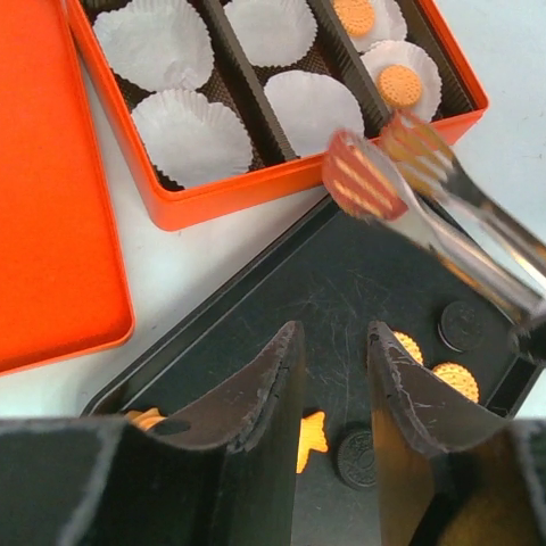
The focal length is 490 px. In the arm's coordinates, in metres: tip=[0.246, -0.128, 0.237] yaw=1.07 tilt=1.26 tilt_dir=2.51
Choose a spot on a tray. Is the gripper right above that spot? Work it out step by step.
Tray: pixel (339, 278)
Spot straight below the gripper: (224, 405)
Gap right in the image ≈ 0.088 m
Gap up in the image ≈ 0.106 m
Image right, in the arm's axes = (cos(yaw), sin(yaw)) = (cos(1.07), sin(1.07)) = (0.480, 0.877)
Image up, in the arm's axes = (-sin(yaw), cos(yaw)) = (-0.877, 0.480)
Move = gap right × image right + gap up × image up = 0.088 × (0.480, 0.877) + 0.106 × (-0.877, 0.480) = (-0.051, 0.128) m
New position = tip + move = (0.246, -0.128) + (-0.051, 0.128) = (0.195, 0.000) m
Distance to move = √((-0.051)² + 0.128²) = 0.138 m
Lined up (within 0.02 m)? 0.138 ≥ 0.02, so no
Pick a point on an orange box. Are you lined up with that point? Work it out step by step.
Orange box: pixel (182, 207)
Spot straight below the gripper: (224, 405)
Gap right in the image ≈ -0.045 m
Gap up in the image ≈ 0.128 m
Image right, in the arm's axes = (cos(yaw), sin(yaw)) = (cos(1.07), sin(1.07)) = (0.480, 0.877)
Image up, in the arm's axes = (-sin(yaw), cos(yaw)) = (-0.877, 0.480)
Move = gap right × image right + gap up × image up = -0.045 × (0.480, 0.877) + 0.128 × (-0.877, 0.480) = (-0.134, 0.022) m
New position = tip + move = (0.246, -0.128) + (-0.134, 0.022) = (0.112, -0.106) m
Distance to move = √((-0.134)² + 0.022²) = 0.136 m
Lined up (within 0.02 m)? 0.136 ≥ 0.02, so no
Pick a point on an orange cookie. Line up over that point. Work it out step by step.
Orange cookie: pixel (399, 82)
Spot straight below the gripper: (224, 405)
Gap right in the image ≈ 0.147 m
Gap up in the image ≈ 0.315 m
Image right, in the arm's axes = (cos(yaw), sin(yaw)) = (cos(1.07), sin(1.07)) = (0.480, 0.877)
Image up, in the arm's axes = (-sin(yaw), cos(yaw)) = (-0.877, 0.480)
Move = gap right × image right + gap up × image up = 0.147 × (0.480, 0.877) + 0.315 × (-0.877, 0.480) = (-0.206, 0.280) m
New position = tip + move = (0.246, -0.128) + (-0.206, 0.280) = (0.040, 0.152) m
Distance to move = √((-0.206)² + 0.280²) = 0.348 m
Lined up before the move (within 0.02 m)? 0.348 ≥ 0.02, so no
